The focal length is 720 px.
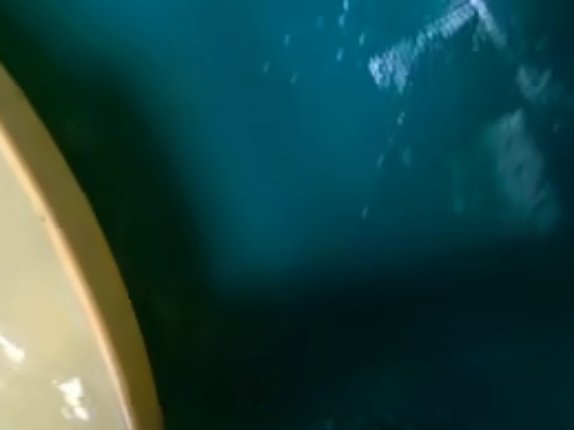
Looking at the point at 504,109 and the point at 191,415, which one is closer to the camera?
the point at 504,109

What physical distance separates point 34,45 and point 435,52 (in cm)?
5.1

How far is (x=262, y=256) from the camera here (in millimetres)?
94

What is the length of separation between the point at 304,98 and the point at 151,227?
0.028 metres

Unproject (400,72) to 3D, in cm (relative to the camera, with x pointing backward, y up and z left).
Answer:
(-8.3, 1.6, -1.2)

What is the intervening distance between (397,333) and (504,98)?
0.031 m

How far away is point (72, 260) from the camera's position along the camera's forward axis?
0.087 meters

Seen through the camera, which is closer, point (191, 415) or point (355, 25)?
point (355, 25)

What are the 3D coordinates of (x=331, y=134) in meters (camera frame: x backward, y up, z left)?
(-0.087, 0.009, -0.005)

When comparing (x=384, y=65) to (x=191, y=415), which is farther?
(x=191, y=415)

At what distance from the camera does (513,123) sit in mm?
82

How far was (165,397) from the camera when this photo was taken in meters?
0.105

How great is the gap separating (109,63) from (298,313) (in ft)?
0.134

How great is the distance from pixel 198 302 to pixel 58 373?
22 mm

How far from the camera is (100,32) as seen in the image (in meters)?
0.090

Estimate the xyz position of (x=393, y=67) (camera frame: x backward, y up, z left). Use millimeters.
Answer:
(-83, 16, -11)

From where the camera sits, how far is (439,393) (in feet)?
0.308

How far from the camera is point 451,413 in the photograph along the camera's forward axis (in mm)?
94

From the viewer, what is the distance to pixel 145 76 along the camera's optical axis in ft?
0.296

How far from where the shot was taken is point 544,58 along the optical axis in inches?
3.10

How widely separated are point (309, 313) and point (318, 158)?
0.021 metres
